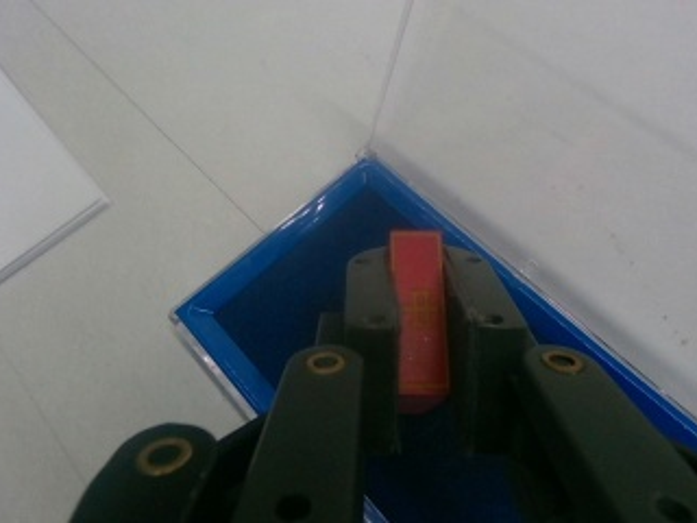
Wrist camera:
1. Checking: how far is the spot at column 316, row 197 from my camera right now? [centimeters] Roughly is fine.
It's 16 centimeters away.
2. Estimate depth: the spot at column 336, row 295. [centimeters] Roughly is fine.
15 centimeters or so.
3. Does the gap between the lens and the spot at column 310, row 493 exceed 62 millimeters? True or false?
false
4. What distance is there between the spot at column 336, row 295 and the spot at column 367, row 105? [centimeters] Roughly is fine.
It's about 9 centimeters.
